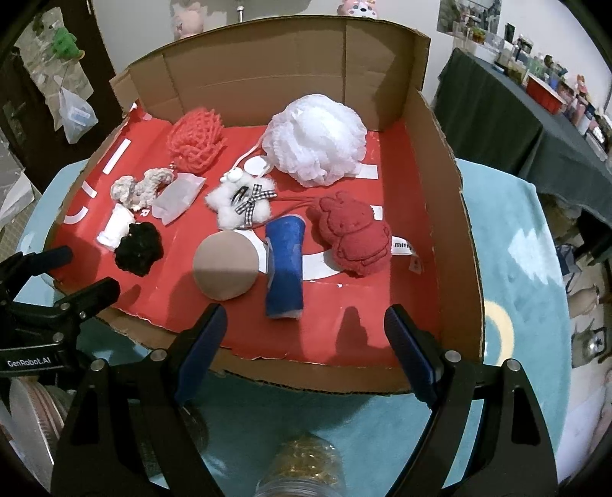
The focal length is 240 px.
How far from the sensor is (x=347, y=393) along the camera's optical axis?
94 millimetres

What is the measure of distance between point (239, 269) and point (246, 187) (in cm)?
7.4

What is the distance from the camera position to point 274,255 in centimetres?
16.1

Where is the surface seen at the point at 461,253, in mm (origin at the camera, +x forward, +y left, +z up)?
(104, -83, -5)

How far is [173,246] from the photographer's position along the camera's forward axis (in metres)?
0.186

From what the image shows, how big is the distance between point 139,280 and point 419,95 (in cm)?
30.4

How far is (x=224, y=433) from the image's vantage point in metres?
0.117

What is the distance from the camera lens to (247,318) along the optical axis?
6.08 inches

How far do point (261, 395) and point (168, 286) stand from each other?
0.111 metres

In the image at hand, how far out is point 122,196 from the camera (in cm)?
18.6

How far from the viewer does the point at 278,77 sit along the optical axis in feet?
0.686

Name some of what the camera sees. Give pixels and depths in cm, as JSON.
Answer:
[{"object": "dark red plush rabbit", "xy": [353, 238], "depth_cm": 15.0}, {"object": "red printed floor", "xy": [411, 191], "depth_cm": 18.2}, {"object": "rolled blue cloth tube", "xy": [285, 267], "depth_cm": 15.5}]

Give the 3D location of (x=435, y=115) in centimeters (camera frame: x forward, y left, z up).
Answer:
(88.3, -63.2, 61.6)

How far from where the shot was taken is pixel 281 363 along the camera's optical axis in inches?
5.07

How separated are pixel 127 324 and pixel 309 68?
28.1 centimetres

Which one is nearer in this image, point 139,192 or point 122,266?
point 122,266

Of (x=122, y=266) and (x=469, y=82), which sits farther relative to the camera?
(x=469, y=82)

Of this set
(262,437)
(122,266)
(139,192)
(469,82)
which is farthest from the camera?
(469,82)
